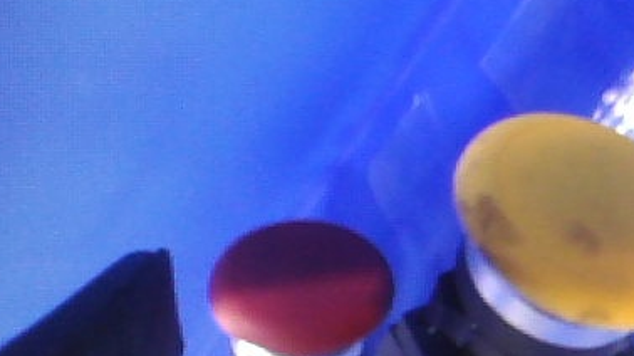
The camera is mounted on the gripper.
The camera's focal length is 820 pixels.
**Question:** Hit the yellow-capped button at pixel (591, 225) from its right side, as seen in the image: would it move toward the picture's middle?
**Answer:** yes

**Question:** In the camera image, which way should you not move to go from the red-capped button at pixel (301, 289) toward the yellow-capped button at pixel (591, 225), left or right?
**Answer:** left

